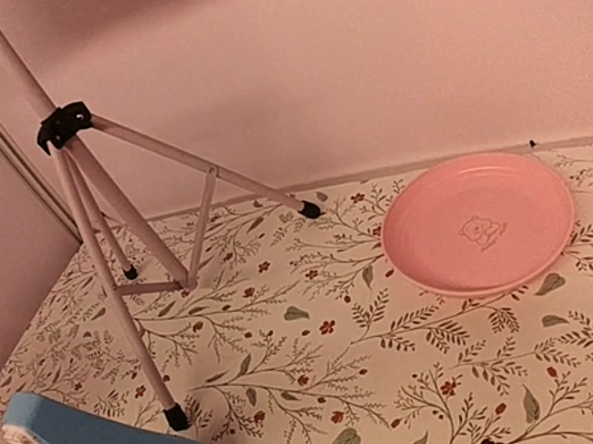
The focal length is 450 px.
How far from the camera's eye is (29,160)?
0.813 meters

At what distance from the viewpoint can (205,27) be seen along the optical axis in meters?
0.527

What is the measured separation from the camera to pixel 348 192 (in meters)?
0.586

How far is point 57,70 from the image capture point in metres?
0.631

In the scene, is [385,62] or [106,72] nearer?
[385,62]

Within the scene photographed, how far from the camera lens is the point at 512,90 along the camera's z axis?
47.3cm

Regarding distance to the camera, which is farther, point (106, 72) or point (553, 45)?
point (106, 72)

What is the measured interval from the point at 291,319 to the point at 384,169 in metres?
0.248

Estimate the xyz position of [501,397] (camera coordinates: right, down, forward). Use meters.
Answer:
(0.158, 0.132, 0.304)

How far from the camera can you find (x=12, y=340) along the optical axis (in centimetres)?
75.2

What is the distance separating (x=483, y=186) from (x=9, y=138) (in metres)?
0.857

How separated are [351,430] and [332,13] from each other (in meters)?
0.429

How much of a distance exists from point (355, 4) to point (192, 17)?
205 mm

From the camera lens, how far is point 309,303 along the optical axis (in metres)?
0.471

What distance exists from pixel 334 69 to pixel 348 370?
0.347 m

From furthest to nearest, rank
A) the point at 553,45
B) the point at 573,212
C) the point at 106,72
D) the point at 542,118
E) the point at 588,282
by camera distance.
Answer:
the point at 106,72 > the point at 542,118 > the point at 553,45 > the point at 573,212 > the point at 588,282

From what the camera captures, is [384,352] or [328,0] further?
[328,0]

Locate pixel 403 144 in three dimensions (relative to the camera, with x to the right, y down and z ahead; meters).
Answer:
(0.138, -0.101, 0.571)

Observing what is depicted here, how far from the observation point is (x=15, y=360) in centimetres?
66.0

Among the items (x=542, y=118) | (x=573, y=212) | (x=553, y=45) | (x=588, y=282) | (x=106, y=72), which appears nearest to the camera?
(x=588, y=282)

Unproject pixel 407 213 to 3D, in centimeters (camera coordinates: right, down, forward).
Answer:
(12.0, -1.0, 48.3)

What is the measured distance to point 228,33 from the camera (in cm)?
52.7

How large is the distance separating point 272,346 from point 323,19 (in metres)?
0.366
